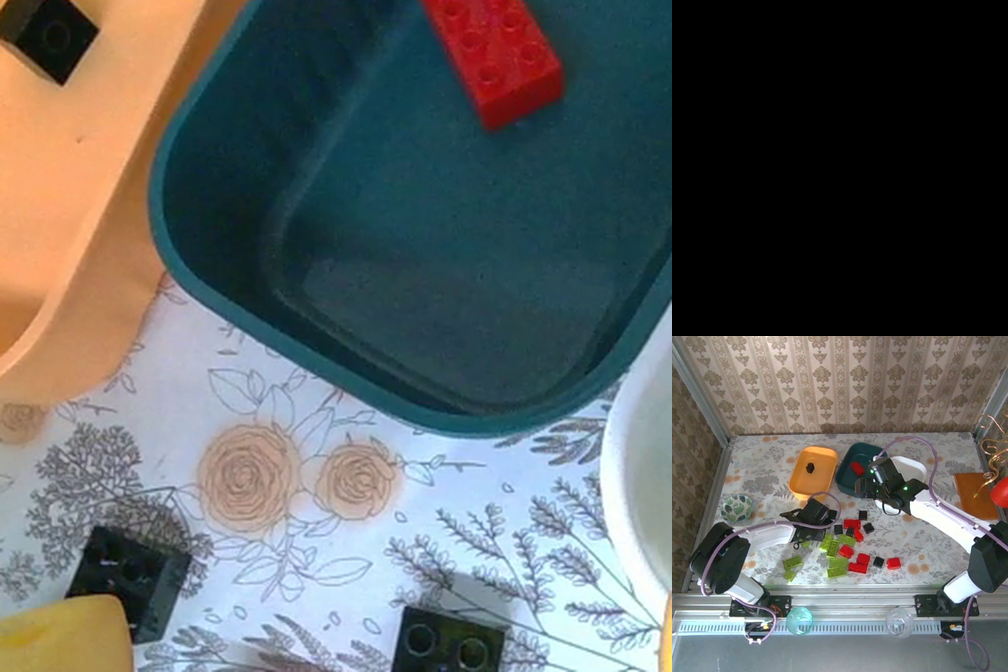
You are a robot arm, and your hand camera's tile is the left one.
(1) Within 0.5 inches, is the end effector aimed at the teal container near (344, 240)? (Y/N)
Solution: N
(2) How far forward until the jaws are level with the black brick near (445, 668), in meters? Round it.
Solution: approx. 0.10 meters
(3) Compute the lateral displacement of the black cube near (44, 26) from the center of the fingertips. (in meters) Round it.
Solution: left: 0.15 meters
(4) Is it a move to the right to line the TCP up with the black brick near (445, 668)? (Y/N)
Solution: Y
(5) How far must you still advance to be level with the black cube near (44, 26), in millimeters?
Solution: approx. 289 millimeters
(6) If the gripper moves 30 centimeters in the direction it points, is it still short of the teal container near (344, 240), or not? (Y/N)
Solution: N
